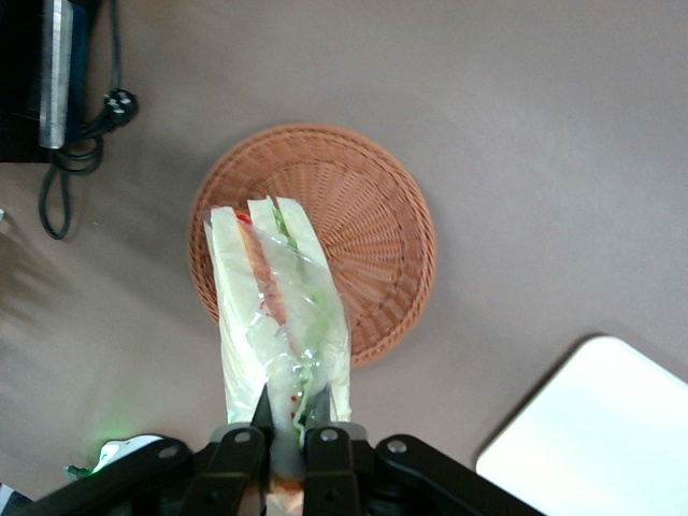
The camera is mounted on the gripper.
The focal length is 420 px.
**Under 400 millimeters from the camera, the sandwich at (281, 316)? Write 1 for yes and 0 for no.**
1

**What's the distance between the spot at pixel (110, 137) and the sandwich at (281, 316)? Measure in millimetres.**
507 millimeters

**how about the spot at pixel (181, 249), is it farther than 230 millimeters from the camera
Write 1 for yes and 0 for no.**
1

